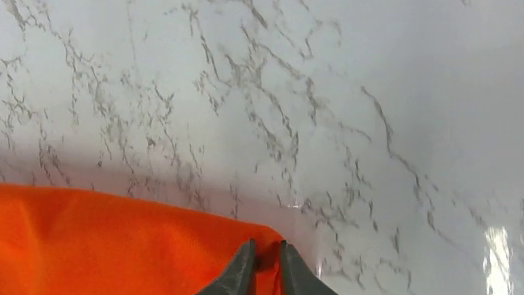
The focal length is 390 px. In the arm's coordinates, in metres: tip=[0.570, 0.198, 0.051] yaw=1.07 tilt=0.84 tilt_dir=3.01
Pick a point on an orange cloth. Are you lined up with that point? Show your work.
Orange cloth: at (44, 253)
Spot straight below the gripper: (279, 246)
Offset right in the picture ≈ -0.123 m
Offset up in the picture ≈ -0.010 m
Picture right, in the arm's axes = (cos(yaw), sin(yaw)) = (cos(1.07), sin(1.07)) = (0.480, 0.877)
Picture up, in the arm's axes = (-sin(yaw), cos(yaw)) = (-0.877, 0.480)
Move = offset right × picture right + offset up × picture up = -0.123 × (0.480, 0.877) + (-0.010) × (-0.877, 0.480) = (-0.050, -0.113) m
Goal = tip + move = (0.570, 0.198) + (-0.050, -0.113) = (0.520, 0.085) m
Length of the move = √((-0.050)² + (-0.113)²) = 0.124 m
Lined up (within 0.02 m)? 0.124 ≥ 0.02, so no
